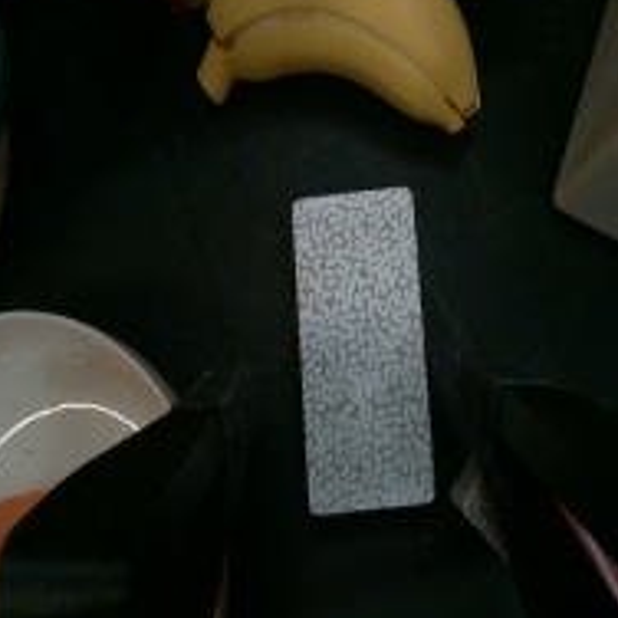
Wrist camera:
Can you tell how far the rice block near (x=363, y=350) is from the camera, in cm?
roughly 16.2 cm

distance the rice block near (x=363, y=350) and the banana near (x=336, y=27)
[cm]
roughly 7.7 cm

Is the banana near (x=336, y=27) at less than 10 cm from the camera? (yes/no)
no

